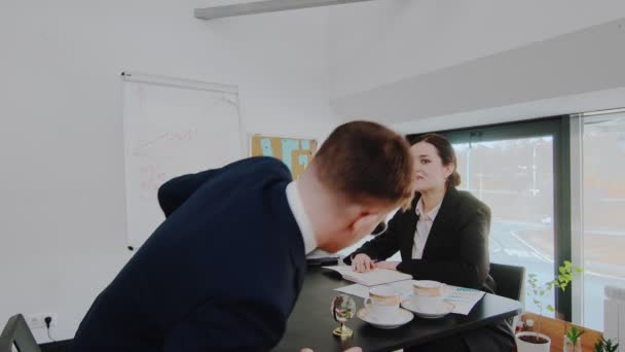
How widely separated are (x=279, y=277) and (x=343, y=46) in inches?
125

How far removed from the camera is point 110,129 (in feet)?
8.88

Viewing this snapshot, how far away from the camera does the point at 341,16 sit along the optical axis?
3.51 metres

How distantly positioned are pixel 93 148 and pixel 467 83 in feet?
8.25

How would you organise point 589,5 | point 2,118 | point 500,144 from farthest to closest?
point 500,144, point 2,118, point 589,5

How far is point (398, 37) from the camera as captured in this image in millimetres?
2832

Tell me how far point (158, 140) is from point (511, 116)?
2459 millimetres

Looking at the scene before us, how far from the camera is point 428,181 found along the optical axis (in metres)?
2.02

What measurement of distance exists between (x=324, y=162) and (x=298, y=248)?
0.19 meters

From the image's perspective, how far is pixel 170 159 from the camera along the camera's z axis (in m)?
2.71

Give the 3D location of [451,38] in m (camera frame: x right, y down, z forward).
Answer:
(0.86, -0.85, 2.40)

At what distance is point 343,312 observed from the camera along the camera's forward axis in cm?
102

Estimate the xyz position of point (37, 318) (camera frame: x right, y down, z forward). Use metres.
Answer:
(-1.75, 0.90, 2.46)

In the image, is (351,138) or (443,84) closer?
(351,138)

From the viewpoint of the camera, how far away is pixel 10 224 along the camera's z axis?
2.39m

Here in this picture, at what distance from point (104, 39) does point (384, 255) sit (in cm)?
237

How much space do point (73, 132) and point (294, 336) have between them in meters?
2.32

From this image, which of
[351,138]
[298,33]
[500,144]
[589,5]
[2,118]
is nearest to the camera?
[351,138]

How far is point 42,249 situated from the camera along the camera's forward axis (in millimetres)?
2486

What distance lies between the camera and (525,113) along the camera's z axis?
2578 millimetres

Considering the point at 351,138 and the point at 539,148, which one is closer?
the point at 351,138

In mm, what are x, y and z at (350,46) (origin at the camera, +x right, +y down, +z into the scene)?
(331, -1137, 3416)

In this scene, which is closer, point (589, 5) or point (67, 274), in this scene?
point (589, 5)
